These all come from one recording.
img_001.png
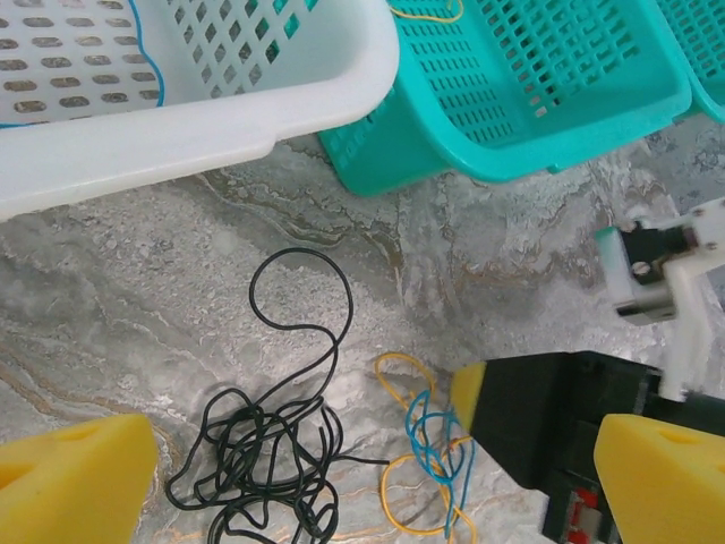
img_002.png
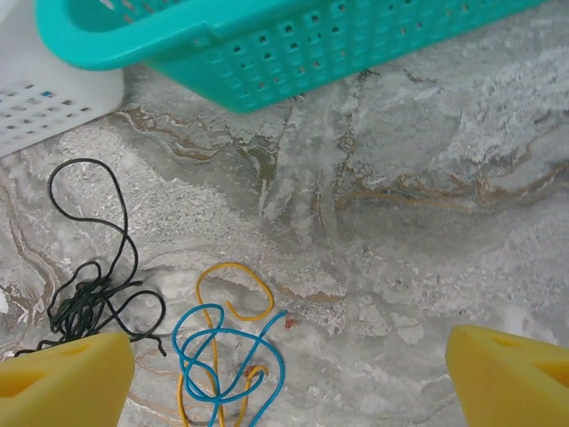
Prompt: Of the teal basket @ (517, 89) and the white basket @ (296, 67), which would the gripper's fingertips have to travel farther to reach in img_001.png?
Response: teal basket

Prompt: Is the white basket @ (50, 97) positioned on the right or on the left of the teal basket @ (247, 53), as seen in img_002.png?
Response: left

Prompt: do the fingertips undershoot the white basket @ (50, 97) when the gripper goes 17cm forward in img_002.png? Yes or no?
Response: No

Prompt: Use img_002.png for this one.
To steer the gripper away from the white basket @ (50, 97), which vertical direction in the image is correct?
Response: down

